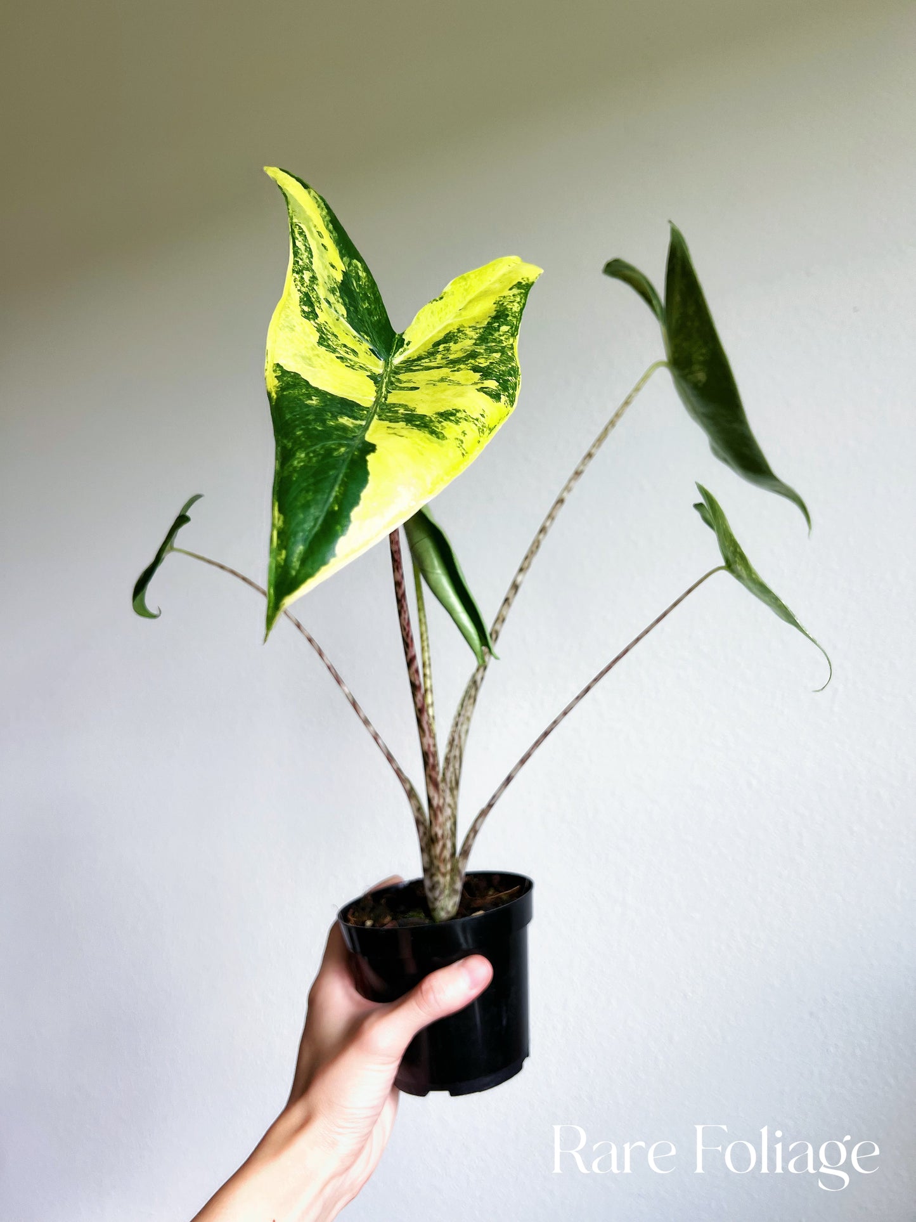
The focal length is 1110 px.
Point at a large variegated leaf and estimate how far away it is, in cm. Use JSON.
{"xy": [373, 396], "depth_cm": 47.7}
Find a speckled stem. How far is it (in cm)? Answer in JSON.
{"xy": [350, 702], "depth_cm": 69.4}
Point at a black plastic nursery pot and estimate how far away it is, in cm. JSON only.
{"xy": [440, 945], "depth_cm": 60.1}
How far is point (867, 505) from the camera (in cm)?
91.4
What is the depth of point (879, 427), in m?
0.912
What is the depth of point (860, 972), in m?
0.912
